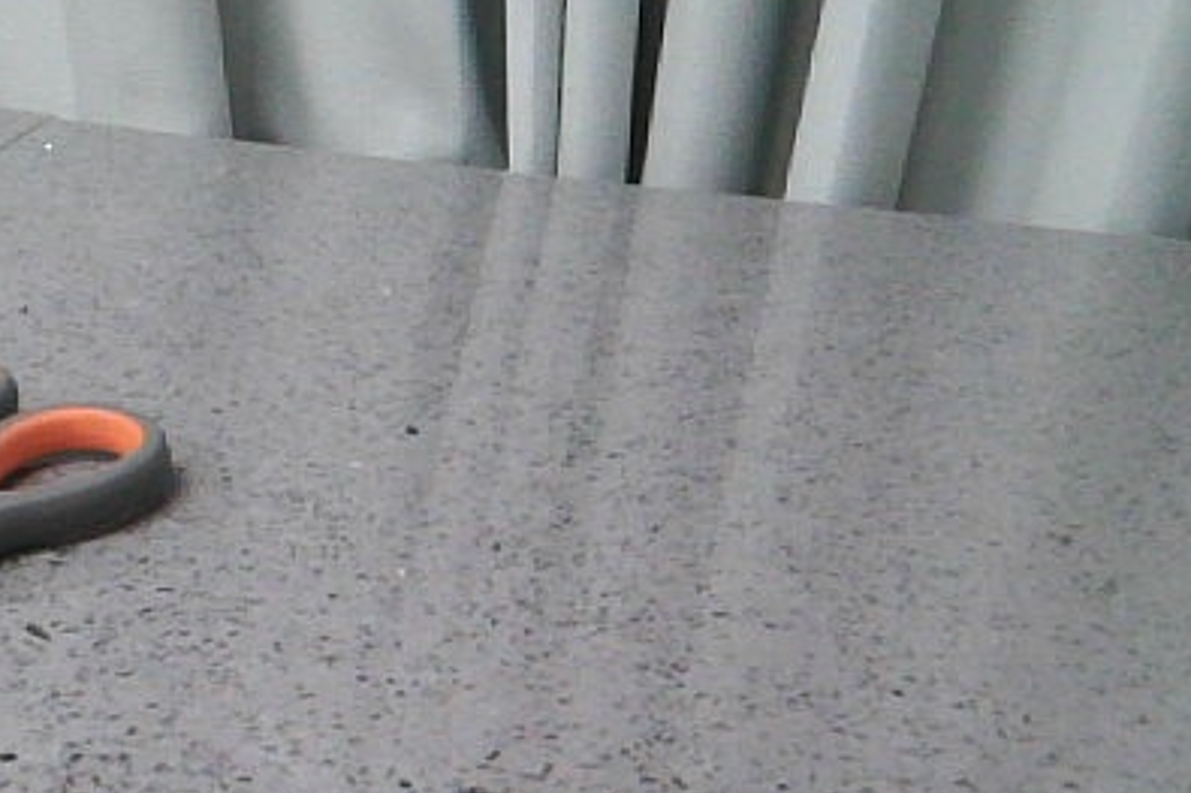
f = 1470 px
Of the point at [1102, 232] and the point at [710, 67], the point at [1102, 232] is lower.
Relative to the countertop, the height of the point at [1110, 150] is 2.8 cm.
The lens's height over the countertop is 15.6 cm.
